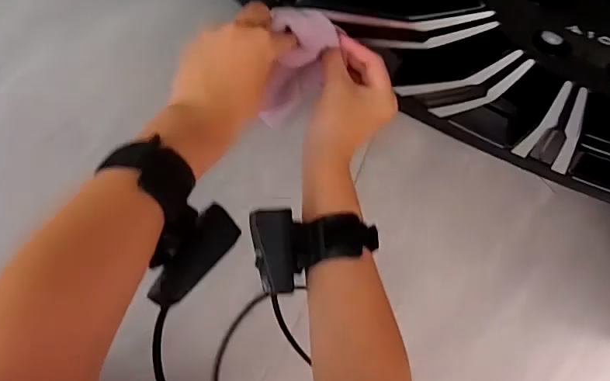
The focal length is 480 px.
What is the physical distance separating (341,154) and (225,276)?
21.5 centimetres

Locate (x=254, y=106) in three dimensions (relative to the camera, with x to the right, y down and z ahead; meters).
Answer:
(-0.035, -0.059, 0.330)

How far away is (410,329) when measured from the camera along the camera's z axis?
0.705 metres

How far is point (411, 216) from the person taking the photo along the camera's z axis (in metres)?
0.636

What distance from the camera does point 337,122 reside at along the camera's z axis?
1.281 feet

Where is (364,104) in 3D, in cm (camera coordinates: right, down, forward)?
(5.0, -7.3, 39.6)

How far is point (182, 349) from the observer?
19.76 inches

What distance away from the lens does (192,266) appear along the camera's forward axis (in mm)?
278

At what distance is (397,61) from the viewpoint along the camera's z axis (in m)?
0.477

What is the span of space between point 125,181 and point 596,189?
1.699 ft

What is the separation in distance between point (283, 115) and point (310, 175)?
11.3cm

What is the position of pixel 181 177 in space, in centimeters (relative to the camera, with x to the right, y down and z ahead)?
(-7.1, -0.8, 27.1)

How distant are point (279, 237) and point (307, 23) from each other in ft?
0.587

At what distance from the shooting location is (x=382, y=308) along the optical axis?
36.4cm

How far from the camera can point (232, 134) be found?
1.052 feet

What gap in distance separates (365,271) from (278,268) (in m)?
0.068

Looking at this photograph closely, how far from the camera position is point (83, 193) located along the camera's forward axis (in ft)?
0.732
